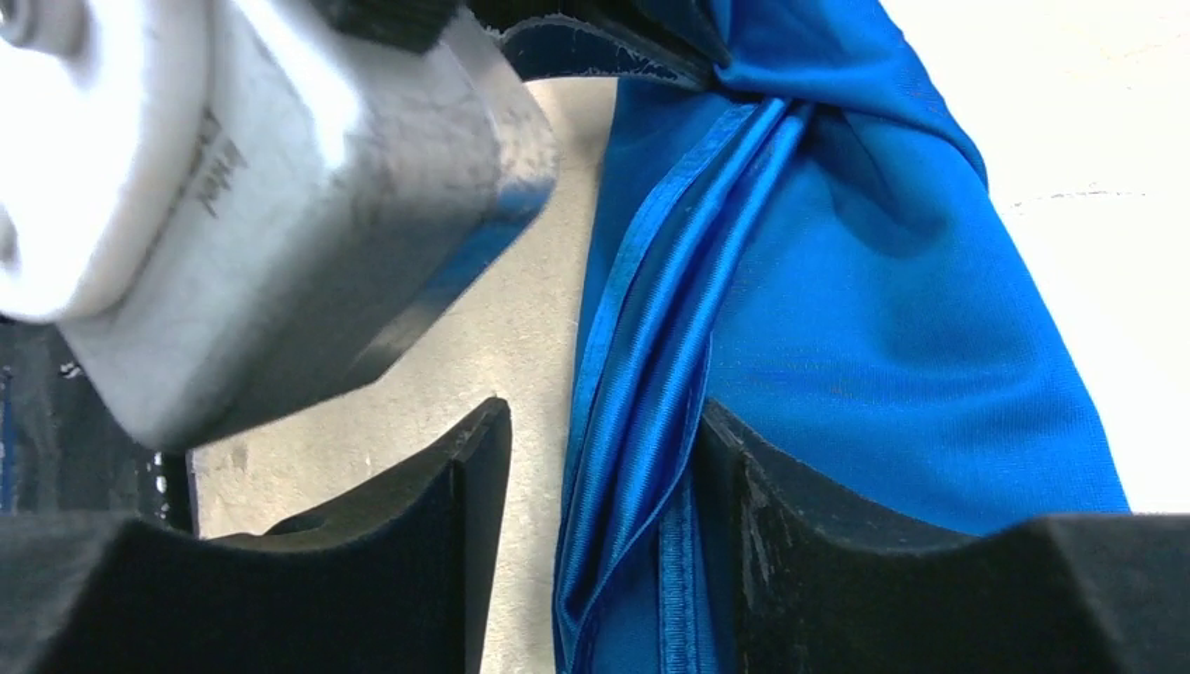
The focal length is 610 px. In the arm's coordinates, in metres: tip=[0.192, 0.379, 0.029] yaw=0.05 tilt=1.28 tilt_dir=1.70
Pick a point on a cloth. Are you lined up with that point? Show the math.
Cloth: pixel (811, 294)
Spot straight below the gripper: (600, 409)
Gap right in the image ≈ 0.054 m
Gap up in the image ≈ 0.029 m
Image right, in the arm's axes = (cos(yaw), sin(yaw)) = (cos(0.05), sin(0.05)) = (0.999, 0.050)
Image up, in the arm's axes = (-sin(yaw), cos(yaw)) = (-0.050, 0.999)
Move = gap right × image right + gap up × image up = 0.054 × (0.999, 0.050) + 0.029 × (-0.050, 0.999) = (0.052, 0.032) m
Target = tip + move = (0.192, 0.379) + (0.052, 0.032) = (0.244, 0.411) m
Distance to move = √(0.052² + 0.032²) = 0.061 m
Lined up (within 0.02 m)? 0.061 ≥ 0.02, so no
